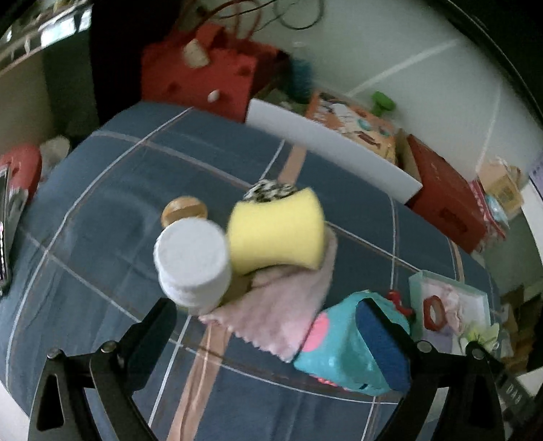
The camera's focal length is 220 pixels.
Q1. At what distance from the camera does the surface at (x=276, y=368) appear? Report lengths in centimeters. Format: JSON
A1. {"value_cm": 18.9}

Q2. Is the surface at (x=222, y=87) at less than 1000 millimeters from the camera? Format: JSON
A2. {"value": true}

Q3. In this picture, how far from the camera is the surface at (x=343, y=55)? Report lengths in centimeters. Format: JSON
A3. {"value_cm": 50.2}

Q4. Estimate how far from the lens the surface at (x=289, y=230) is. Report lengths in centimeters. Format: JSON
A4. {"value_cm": 20.4}

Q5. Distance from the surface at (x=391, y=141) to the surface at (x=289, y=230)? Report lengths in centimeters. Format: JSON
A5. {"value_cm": 45.6}

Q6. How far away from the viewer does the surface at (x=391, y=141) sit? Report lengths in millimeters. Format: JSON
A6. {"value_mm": 483}

